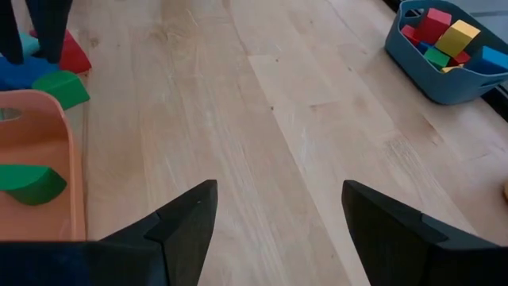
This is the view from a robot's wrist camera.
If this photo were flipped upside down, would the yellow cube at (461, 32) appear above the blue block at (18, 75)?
no
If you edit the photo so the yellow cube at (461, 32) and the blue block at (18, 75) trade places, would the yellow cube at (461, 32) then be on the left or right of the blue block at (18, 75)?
left
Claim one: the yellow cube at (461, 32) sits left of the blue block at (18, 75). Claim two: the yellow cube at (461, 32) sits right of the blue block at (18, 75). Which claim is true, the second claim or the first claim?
the second claim
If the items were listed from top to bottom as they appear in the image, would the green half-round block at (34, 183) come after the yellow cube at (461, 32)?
yes
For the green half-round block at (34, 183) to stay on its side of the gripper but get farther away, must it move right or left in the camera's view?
left
